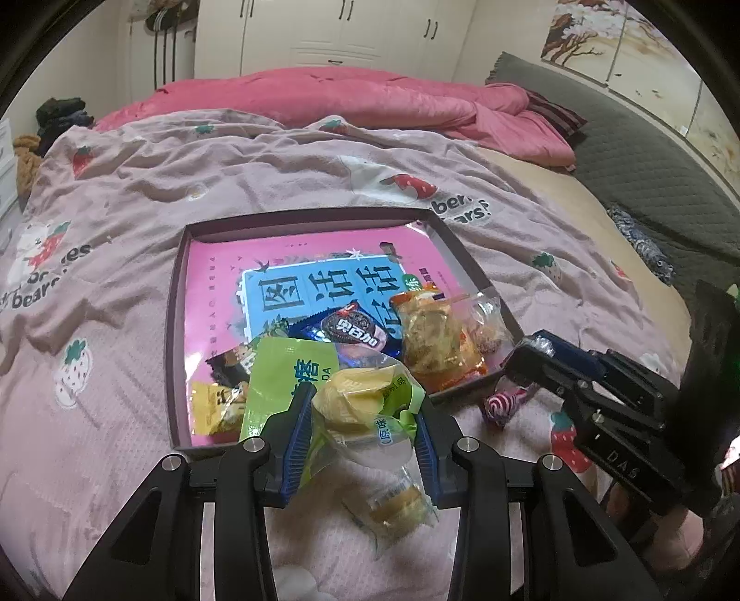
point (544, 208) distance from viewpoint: 18.4 inches
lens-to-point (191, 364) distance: 7.6 inches
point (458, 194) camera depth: 15.2 inches
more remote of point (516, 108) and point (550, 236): Point (516, 108)
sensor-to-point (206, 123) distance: 15.4 inches
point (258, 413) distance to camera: 4.3 inches
